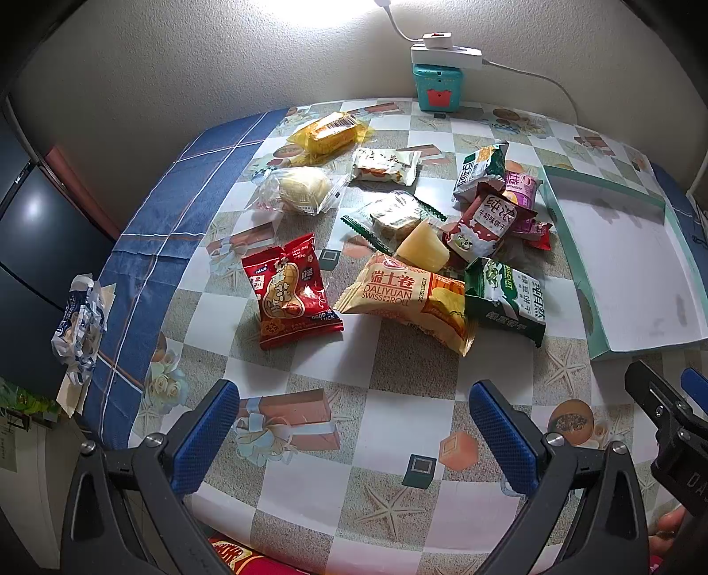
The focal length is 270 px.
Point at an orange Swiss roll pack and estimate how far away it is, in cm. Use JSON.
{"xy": [409, 298], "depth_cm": 18.5}
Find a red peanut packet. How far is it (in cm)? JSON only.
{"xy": [290, 291], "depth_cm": 21.2}
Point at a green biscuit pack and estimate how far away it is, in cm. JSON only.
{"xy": [508, 301], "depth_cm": 17.2}
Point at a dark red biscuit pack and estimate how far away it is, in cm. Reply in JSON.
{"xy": [484, 223], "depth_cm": 20.7}
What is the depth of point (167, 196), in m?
0.404
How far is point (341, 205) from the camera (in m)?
0.292
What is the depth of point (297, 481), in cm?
17.3
